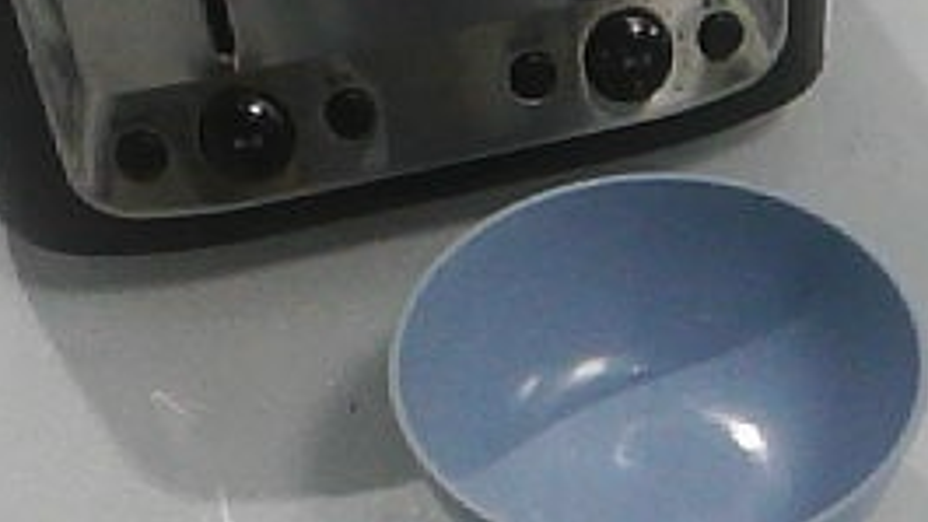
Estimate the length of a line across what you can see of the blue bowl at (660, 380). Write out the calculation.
Actual size ~ 13.2 cm
Edge pixels: (393, 388), (922, 388)
Apparent size = 922 - 393 = 529 px
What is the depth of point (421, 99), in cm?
50.9
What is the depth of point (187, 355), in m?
0.512
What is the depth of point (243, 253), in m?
0.540
